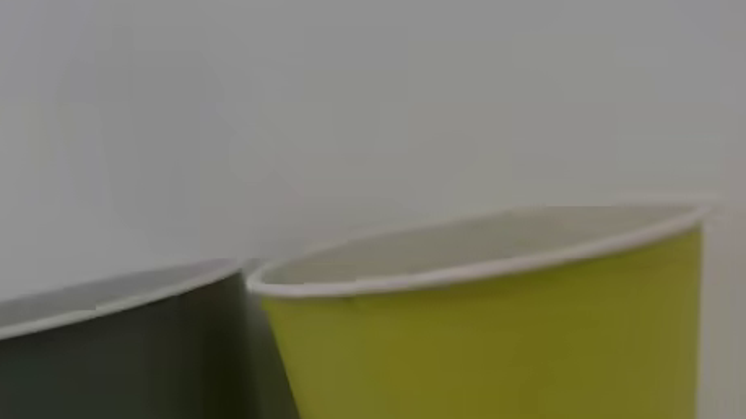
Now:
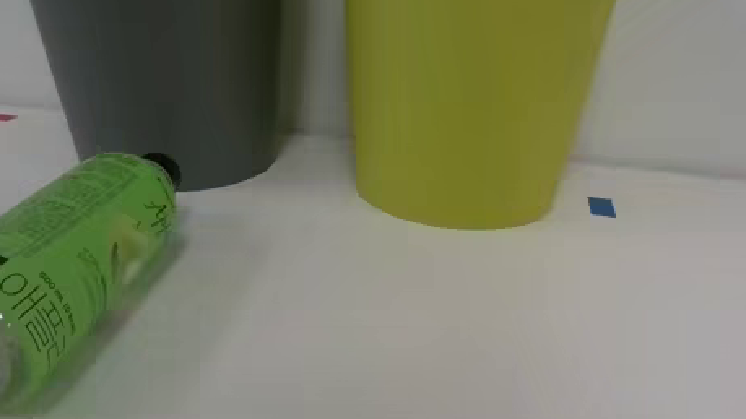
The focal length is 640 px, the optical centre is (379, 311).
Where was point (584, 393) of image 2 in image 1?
out of view
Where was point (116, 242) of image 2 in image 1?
out of view
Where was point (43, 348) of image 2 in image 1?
out of view
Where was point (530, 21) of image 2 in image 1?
out of view
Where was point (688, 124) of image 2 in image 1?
out of view
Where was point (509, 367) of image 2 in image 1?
out of view
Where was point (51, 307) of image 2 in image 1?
out of view
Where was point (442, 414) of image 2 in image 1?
out of view
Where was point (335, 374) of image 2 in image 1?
out of view
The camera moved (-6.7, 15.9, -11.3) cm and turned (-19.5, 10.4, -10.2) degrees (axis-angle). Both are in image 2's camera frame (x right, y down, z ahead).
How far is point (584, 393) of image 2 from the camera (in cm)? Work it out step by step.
Same point in image 1: out of view, so can't triangulate
Depth ≈ 30.3 cm
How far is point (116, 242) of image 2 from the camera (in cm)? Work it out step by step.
Same point in image 1: out of view, so can't triangulate
Depth ≈ 30.8 cm
